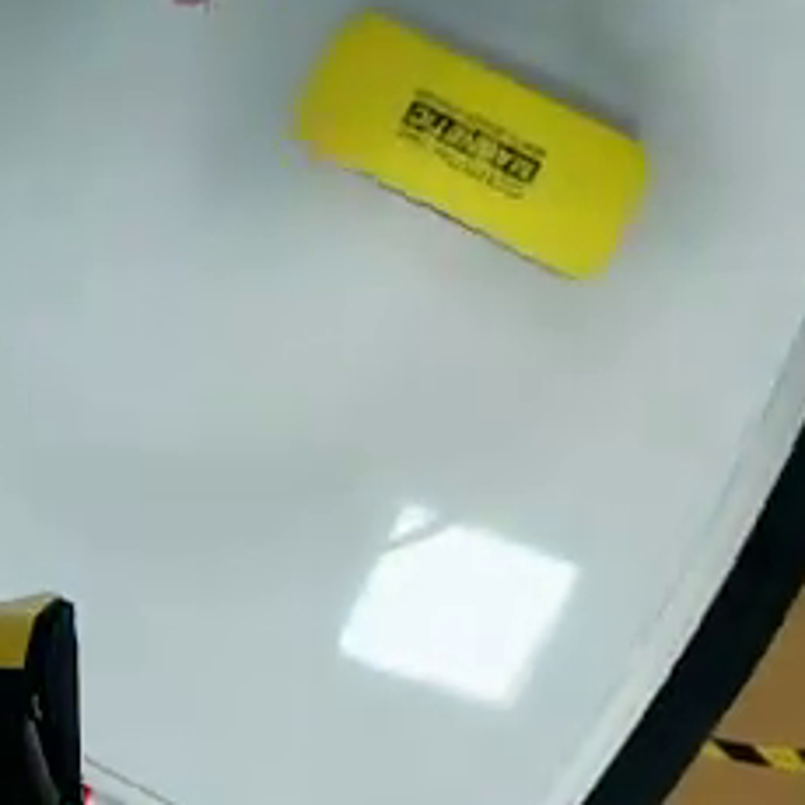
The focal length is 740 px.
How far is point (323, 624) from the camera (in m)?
0.26
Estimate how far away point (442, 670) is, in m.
0.26
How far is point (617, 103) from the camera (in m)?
0.26
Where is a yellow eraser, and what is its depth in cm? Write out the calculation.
Pixel: (400, 106)
Edge pixels: (316, 68), (628, 219)
Apparent span = sqrt((628 - 316)^2 + (219 - 68)^2) = 347 px
True span ≈ 11.3 cm
Distance = focal length * true span / apparent span = 740 * 11.3 / 347 = 24.1 cm
